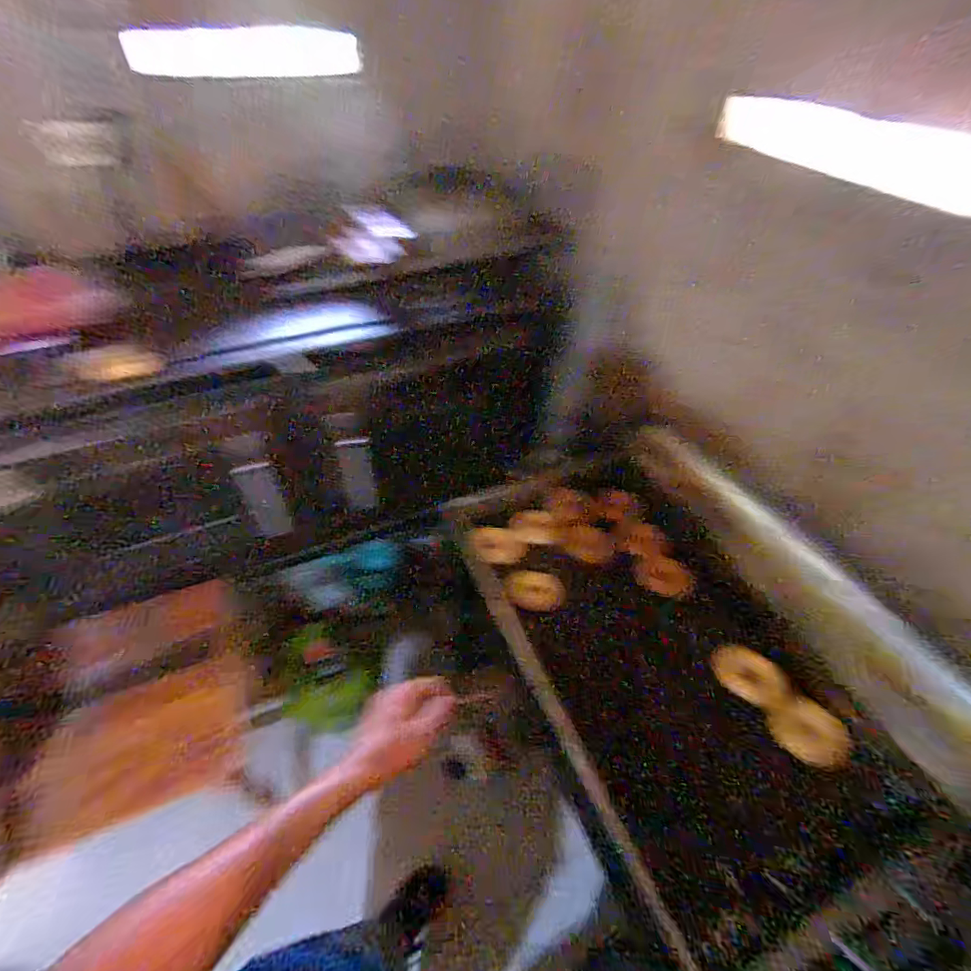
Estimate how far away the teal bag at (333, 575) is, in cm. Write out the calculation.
Edges: (284, 588), (402, 549)
True span ≈ 26.4 cm
Span in pixels = √((402 − 284)² + (588 − 549)²) = 124 px
Focal length ≈ 500 px
Depth = focal length × true span / span in pixels = 500 × 26.4 / 124 = 106.5 cm
